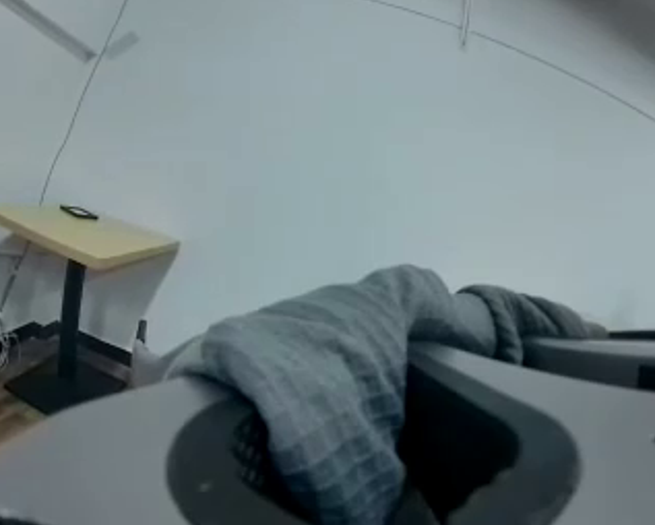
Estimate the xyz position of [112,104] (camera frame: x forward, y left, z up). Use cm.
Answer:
(116.8, 101.0, 67.1)

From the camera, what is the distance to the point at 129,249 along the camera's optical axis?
2.993 ft

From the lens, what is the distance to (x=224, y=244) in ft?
4.27

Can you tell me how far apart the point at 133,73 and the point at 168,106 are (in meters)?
0.27

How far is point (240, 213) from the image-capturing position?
50.36 inches

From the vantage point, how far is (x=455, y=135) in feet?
4.06

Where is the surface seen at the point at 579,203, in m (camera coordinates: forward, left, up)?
(1.313, -1.318, 0.254)

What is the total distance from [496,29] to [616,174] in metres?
1.08

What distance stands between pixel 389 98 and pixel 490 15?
75.9cm

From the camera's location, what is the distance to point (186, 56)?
1140 mm

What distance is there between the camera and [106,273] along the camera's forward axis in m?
1.31

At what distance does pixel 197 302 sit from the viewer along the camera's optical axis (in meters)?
1.35

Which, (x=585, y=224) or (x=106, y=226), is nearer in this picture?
(x=106, y=226)

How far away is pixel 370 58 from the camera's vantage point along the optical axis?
116.3 cm

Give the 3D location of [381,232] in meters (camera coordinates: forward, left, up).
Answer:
(1.308, -0.228, 0.124)

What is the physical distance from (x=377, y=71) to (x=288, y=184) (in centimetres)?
64.2

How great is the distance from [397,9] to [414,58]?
272 millimetres

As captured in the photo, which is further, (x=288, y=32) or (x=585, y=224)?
(x=585, y=224)

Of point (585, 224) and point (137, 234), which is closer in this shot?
point (137, 234)

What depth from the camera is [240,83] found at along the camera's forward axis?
1173mm

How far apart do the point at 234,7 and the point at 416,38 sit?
2.849ft
